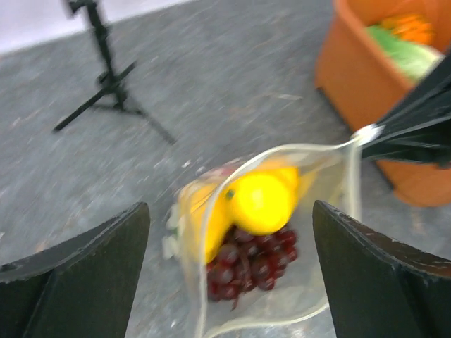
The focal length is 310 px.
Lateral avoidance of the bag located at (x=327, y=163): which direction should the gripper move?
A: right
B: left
B: left
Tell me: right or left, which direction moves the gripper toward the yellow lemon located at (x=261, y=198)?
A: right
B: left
A: right
